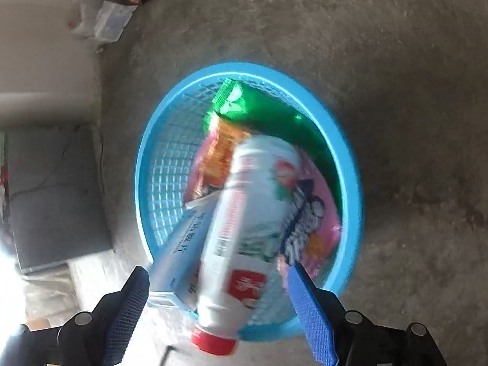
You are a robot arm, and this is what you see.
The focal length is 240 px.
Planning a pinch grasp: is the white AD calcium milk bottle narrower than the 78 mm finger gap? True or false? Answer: true
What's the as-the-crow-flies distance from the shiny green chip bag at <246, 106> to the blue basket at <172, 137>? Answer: 104 mm
